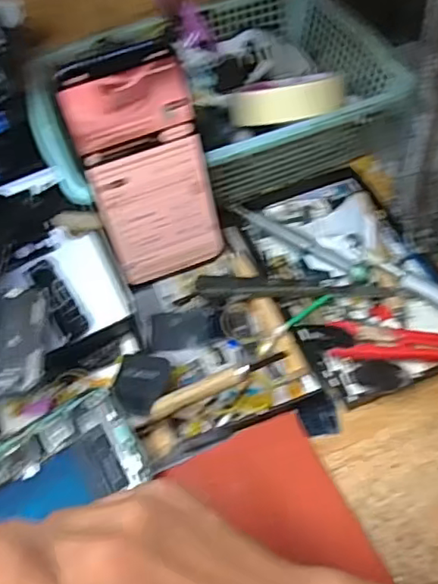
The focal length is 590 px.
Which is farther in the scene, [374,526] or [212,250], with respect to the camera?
[212,250]

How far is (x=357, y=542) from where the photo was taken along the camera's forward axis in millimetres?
315

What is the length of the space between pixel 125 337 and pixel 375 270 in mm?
179

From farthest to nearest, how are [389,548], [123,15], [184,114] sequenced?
1. [123,15]
2. [184,114]
3. [389,548]

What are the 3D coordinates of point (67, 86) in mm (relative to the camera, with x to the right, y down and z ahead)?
(-86, -117, 333)

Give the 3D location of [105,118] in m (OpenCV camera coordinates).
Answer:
(-0.068, -0.104, 0.348)

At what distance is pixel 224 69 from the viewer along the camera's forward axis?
0.490 meters

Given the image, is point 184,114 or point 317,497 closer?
point 317,497

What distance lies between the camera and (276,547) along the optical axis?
1.023 feet

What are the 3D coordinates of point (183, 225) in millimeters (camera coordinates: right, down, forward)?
(-25, -47, 410)

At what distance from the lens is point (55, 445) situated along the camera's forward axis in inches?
13.65

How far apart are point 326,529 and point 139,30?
40.1cm

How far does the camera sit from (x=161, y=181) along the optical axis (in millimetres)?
387

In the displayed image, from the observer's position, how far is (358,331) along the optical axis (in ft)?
1.246

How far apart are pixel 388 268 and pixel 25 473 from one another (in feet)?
0.865

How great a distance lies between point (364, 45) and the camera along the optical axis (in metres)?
0.467

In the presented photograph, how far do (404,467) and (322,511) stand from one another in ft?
0.184

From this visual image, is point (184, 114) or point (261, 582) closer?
point (261, 582)

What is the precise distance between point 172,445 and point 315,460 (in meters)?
0.085

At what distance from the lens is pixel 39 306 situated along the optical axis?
35.0 cm

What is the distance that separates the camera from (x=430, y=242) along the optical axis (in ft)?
1.459

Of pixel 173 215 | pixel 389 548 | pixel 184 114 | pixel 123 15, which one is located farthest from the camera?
pixel 123 15

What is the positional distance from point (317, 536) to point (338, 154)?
0.952 ft
